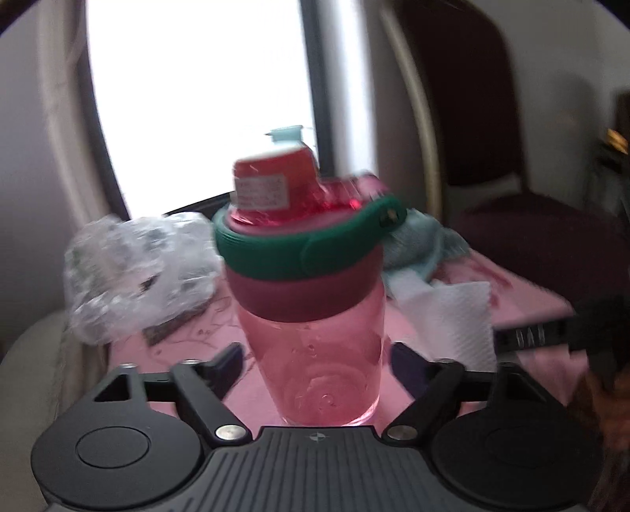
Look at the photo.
Which is nearest the camera out of the pink cloth at pixel (524, 292) and the point at (323, 127)? -> The pink cloth at pixel (524, 292)
Quick one: the point at (369, 132) or the point at (95, 232), which is farther out from the camera? -> The point at (369, 132)
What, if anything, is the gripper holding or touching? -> The gripper does not appear to be holding anything, although a pink container stands between its open fingers.
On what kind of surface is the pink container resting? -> A pink patterned surface
Guess how far the point at (345, 229) is from the lens. -> Approx. 3.3 inches
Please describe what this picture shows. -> A black two-fingered gripper is positioned in front of a pink translucent container with a green band, with a crumpled clear plastic bag, cloths and a dark chair behind it.
